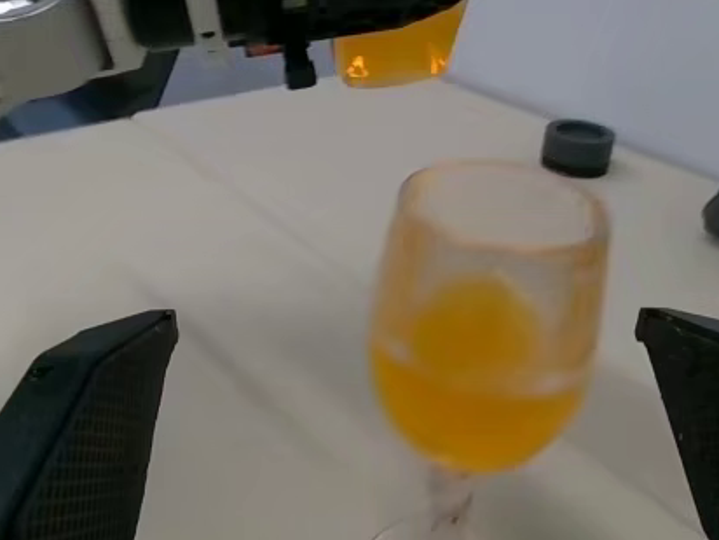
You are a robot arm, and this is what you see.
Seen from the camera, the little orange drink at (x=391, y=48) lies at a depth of 281 mm.
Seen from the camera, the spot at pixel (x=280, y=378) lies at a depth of 388 mm.
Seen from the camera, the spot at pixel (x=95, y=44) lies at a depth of 264 mm.
